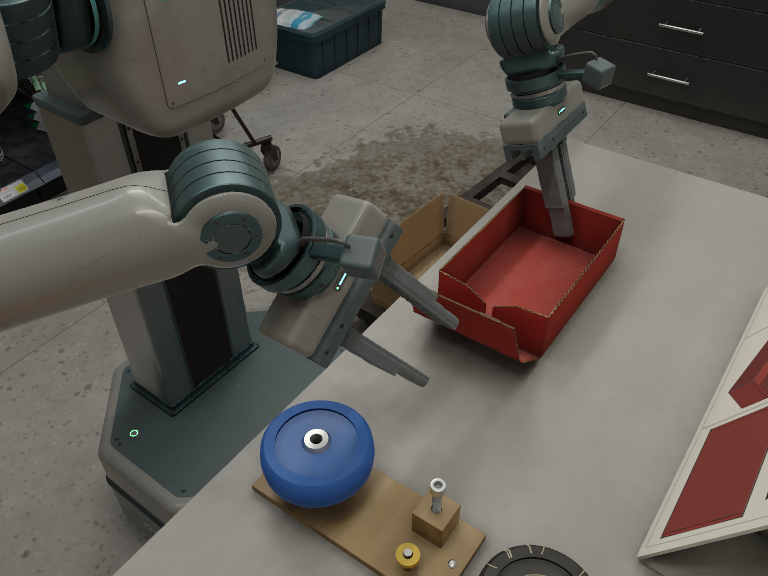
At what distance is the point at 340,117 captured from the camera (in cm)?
300.3

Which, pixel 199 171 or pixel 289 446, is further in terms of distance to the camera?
pixel 289 446

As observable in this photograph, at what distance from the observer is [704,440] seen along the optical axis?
0.662 m

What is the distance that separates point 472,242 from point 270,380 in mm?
824

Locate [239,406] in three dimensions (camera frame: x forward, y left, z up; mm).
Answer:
(1485, 303, -248)

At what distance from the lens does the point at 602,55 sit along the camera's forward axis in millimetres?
2981

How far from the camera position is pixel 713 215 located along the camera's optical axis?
0.972m

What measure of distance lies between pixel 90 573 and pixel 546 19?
1.390 metres

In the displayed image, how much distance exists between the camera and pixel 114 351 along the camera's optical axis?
6.475 feet

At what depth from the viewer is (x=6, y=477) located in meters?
1.665

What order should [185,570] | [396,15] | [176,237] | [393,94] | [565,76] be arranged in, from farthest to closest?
[396,15] > [393,94] > [565,76] > [185,570] > [176,237]

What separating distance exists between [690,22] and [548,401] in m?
2.493

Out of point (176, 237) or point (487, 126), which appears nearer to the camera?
point (176, 237)

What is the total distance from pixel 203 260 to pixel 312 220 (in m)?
0.088

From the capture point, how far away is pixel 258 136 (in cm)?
288.7

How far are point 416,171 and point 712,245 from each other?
181.6cm

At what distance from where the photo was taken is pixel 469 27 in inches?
147.67

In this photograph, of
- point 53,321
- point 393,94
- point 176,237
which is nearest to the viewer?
point 176,237

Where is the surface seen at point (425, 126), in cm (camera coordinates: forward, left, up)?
(293.5, -17.2, 66.9)

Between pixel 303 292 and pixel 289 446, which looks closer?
pixel 303 292

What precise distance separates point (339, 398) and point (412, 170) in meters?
2.026

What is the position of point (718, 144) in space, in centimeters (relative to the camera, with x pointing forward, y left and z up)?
(279.6, -132.0, 56.6)

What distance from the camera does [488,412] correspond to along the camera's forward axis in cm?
71.8
